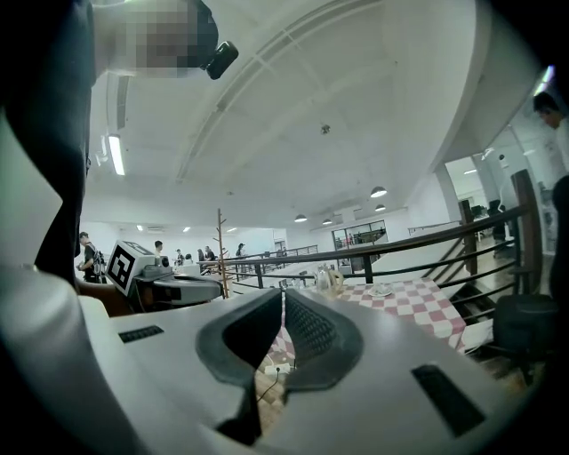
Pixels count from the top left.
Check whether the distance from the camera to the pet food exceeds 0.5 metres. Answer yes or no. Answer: Pet food not visible
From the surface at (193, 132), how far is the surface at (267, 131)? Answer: 1.60 metres
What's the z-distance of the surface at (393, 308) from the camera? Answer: 0.49 metres
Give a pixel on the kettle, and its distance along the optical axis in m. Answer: (331, 281), 0.88 metres
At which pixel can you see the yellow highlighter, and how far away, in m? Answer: Not in this picture
